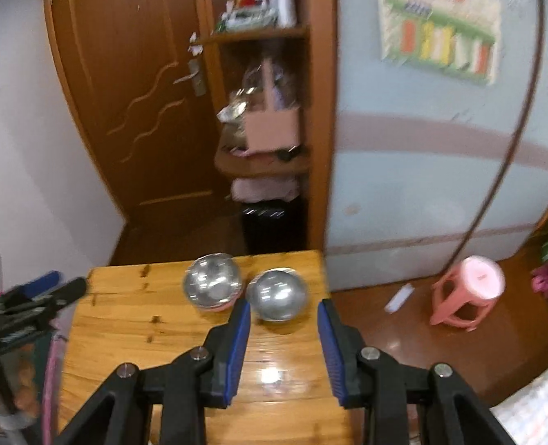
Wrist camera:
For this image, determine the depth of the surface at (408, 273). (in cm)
That's 115.8 cm.
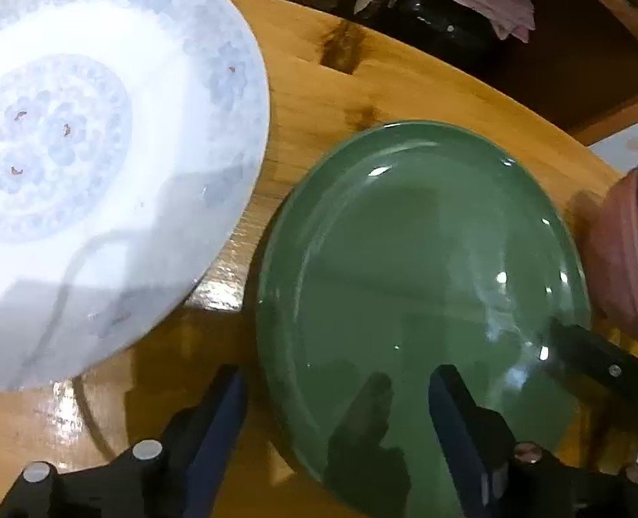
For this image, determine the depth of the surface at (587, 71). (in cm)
That's 50.0 cm.
